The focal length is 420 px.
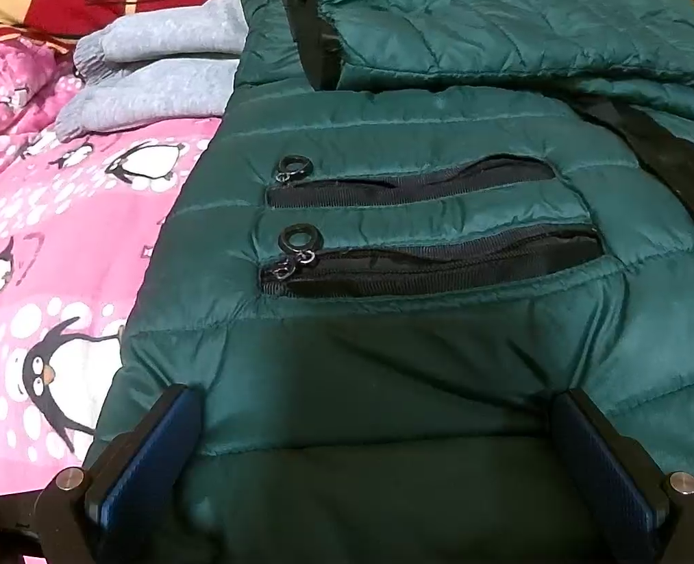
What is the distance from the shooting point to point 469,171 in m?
0.15

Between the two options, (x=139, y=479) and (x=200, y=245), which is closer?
(x=139, y=479)

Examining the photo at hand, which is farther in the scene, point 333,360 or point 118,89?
point 118,89

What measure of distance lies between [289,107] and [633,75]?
0.22 meters

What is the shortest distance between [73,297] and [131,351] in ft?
0.19

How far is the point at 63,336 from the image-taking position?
0.14 m

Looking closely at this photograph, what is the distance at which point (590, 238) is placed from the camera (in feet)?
0.37

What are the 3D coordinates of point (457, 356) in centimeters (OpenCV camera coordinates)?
(2.8, 1.9, 10.2)

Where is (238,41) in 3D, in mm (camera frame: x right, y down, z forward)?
(-99, -210, 320)

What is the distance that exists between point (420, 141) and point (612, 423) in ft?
0.42

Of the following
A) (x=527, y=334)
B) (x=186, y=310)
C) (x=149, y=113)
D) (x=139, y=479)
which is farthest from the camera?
(x=149, y=113)

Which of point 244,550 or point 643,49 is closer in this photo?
point 244,550

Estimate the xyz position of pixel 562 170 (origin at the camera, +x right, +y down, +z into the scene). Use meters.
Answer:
(0.080, -0.042, 0.139)

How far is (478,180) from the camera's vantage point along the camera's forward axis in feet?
0.47

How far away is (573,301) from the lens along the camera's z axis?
10.2 centimetres

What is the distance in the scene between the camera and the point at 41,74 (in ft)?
1.10

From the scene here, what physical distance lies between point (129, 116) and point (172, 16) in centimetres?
14.3

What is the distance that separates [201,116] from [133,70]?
0.16 m

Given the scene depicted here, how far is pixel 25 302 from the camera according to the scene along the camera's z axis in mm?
149

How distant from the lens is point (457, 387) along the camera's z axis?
0.10 metres

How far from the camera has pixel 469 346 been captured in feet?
0.34

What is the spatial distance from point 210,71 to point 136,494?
0.32 meters

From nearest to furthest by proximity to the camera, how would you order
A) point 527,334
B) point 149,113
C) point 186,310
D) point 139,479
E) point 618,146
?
point 139,479
point 527,334
point 186,310
point 618,146
point 149,113
